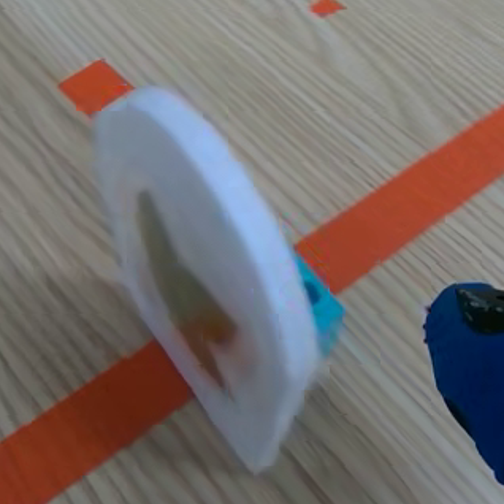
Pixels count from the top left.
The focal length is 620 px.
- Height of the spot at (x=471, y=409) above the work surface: 52 millimetres
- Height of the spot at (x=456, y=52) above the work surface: 0 millimetres
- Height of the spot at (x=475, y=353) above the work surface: 58 millimetres
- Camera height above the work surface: 148 millimetres
